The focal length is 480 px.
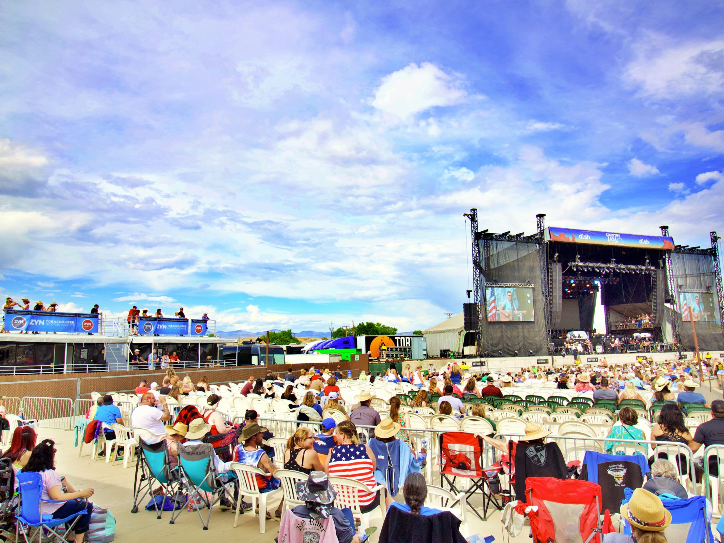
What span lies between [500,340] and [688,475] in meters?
29.7

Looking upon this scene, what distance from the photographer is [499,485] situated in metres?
5.29

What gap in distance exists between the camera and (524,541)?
4.41 meters

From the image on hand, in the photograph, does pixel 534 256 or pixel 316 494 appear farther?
pixel 534 256

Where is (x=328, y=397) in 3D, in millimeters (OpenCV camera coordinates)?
(-802, 3000, 11284)

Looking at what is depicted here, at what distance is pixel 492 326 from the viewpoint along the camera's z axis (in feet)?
111

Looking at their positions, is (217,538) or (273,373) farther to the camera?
(273,373)

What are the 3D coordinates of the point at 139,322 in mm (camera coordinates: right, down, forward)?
(-9520, 2203, 20386)

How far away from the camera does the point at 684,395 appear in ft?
28.6

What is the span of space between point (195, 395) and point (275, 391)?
2.34 m

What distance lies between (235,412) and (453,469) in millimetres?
5716

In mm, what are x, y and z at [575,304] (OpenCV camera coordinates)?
(20705, 3240, 46286)

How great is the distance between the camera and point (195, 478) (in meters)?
5.23

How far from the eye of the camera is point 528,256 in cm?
3528

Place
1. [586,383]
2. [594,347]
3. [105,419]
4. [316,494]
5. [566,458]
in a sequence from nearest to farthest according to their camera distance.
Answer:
1. [316,494]
2. [566,458]
3. [105,419]
4. [586,383]
5. [594,347]

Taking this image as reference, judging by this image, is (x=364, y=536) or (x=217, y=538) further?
(x=217, y=538)

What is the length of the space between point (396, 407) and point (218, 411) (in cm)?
241

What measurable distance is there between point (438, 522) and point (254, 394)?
10.1 metres

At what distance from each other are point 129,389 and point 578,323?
1659 inches

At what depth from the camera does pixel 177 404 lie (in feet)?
29.7

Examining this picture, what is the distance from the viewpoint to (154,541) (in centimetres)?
462

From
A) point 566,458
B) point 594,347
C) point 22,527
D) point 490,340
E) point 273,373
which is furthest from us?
point 594,347

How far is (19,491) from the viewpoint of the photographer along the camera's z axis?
4.17m
